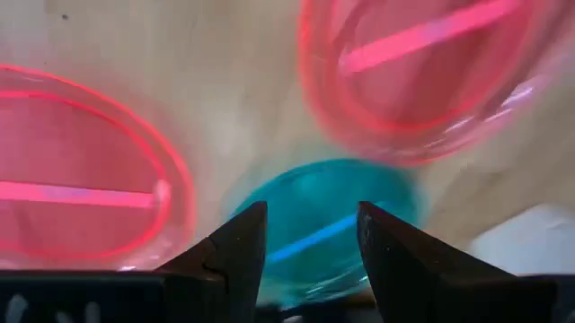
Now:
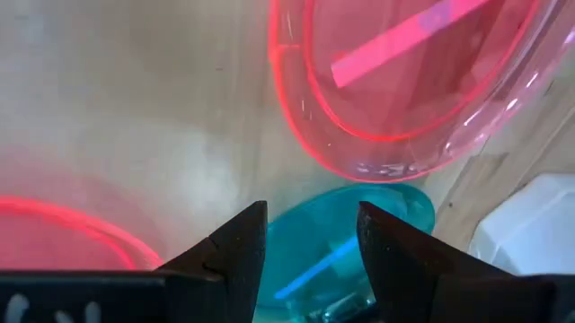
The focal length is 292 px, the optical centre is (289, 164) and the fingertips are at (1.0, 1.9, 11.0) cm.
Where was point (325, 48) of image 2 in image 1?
[342, 41]
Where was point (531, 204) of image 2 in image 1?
[527, 228]
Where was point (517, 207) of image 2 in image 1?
[513, 229]
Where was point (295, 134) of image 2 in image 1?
[311, 108]
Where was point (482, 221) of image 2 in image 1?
[480, 236]
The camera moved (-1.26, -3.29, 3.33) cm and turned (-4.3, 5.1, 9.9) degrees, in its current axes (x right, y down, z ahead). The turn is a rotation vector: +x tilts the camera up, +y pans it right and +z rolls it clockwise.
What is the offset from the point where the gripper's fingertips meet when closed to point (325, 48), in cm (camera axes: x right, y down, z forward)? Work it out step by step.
Same point in image 1: (342, 41)
Lens distortion: small
Without the rotation = (342, 41) rotated by (4.3, -5.1, -9.9) degrees = (293, 10)
Shift in y = 10 − 48 = -38 px
Pixels from centre = 10 − 164 = -154 px
Depth = (focal length × move down − pixels from centre × move ahead) ÷ shift = (292 × (-3.29) − (-154) × 3.33) ÷ (-38) = (-960.68 − (-512.82)) ÷ (-38) = -447.86 ÷ (-38) = 11.8 cm
Right of the camera = (x − centre x) × depth ÷ focal length = (325 − 289) × 11.8 ÷ 292 = 1.5 cm
Down from the camera = (y − centre y) × depth ÷ focal length = (48 − 164) × 11.8 ÷ 292 = -4.7 cm
Offset = (right, down, depth) − fingertips = (1.5, -4.7, 11.8) − (1.0, 1.9, 11.0) = (0.5, -6.6, 0.8) cm
Between the fingers? no
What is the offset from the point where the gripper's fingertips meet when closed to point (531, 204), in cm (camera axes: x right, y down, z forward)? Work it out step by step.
Same point in image 1: (527, 228)
Lens distortion: small
Without the rotation = (527, 228) rotated by (4.3, -5.1, -9.9) degrees = (490, 166)
Shift in x = 490 − 531 = -41 px
Pixels from centre = 490 − 289 = 201 px
Depth = (focal length × move right − pixels from centre × move ahead) ÷ shift = (292 × (-1.26) − 201 × 3.33) ÷ (-41) = (-367.92 − 669.33) ÷ (-41) = -1037.25 ÷ (-41) = 25.3 cm
Right of the camera ≈ 21.3 cm
Down from the camera ≈ 3.5 cm
Offset = (right, down, depth) − fingertips = (21.3, 3.5, 25.3) − (1.0, 1.9, 11.0) = (20.3, 1.6, 14.3) cm
Between the fingers? no
